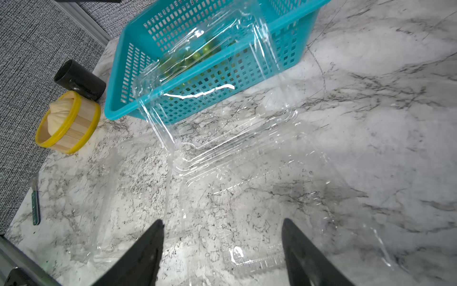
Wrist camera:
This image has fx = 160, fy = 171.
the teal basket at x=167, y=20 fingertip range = 41.9 cm
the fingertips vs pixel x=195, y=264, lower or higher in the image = higher
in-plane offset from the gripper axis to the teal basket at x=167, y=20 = 12.7 cm left; 14.9 cm up
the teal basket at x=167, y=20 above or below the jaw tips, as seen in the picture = above
